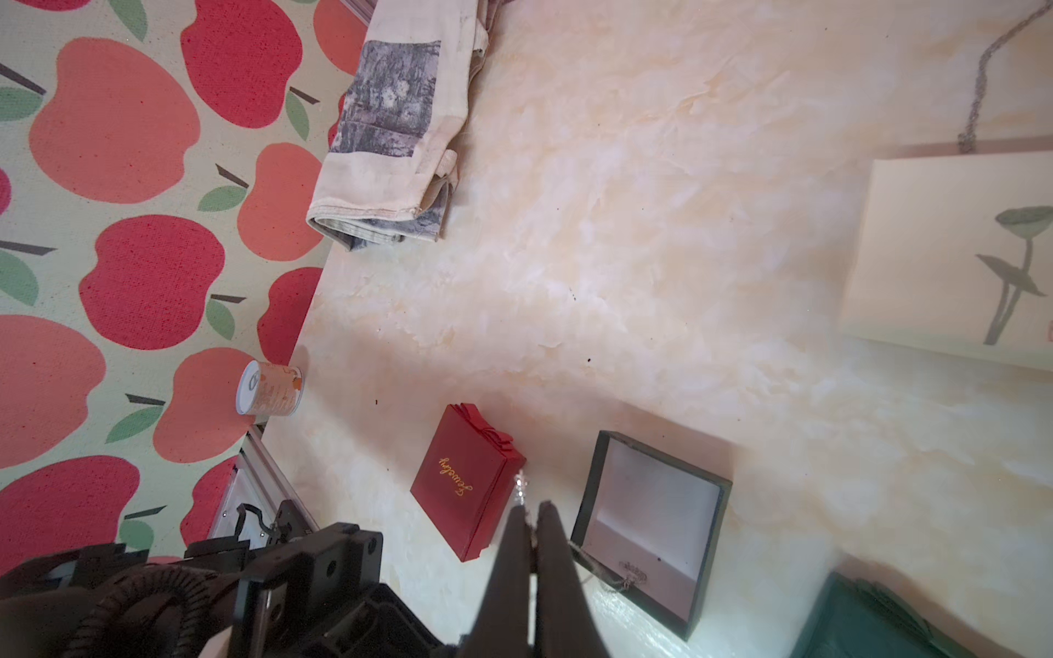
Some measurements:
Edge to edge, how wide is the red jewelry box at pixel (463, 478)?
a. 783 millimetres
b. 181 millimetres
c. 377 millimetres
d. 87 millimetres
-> d.
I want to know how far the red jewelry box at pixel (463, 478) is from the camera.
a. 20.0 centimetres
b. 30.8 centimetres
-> b.
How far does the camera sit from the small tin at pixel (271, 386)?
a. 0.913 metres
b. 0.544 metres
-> b.
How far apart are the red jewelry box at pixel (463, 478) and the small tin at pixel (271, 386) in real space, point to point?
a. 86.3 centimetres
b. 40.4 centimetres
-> b.
